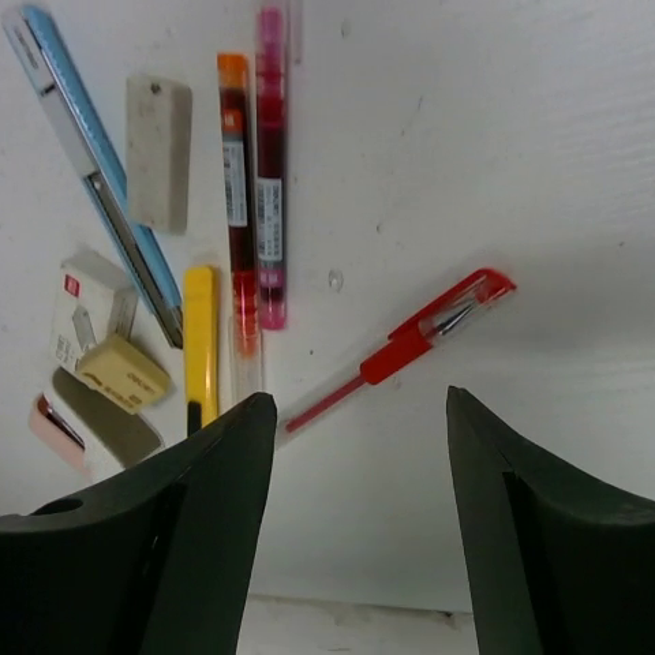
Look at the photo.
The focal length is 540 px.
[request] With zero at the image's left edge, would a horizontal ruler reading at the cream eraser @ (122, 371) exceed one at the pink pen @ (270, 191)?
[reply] no
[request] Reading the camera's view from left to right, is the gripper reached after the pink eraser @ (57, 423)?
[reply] yes
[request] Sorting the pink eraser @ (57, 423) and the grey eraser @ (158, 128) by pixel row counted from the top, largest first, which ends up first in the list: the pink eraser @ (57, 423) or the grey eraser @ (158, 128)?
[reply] the pink eraser
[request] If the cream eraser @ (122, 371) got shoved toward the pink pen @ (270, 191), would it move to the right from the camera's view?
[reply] yes
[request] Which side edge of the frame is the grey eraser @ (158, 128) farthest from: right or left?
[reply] right
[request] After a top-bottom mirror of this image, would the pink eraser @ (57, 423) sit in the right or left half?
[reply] left
